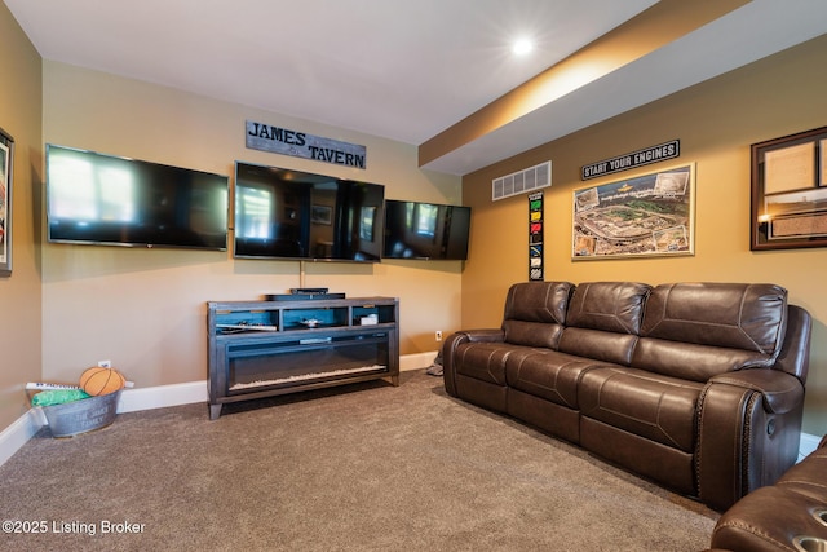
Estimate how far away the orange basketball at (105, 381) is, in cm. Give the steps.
Endpoints: (78, 383), (125, 379)
True span ≈ 33.9 cm
Span in pixels = √((125 - 78)² + (383 - 379)²) = 47 px
Focal length ≈ 360 px
Distance = focal length · true span / span in pixels = 360 · 33.9 / 47 = 259.7 cm
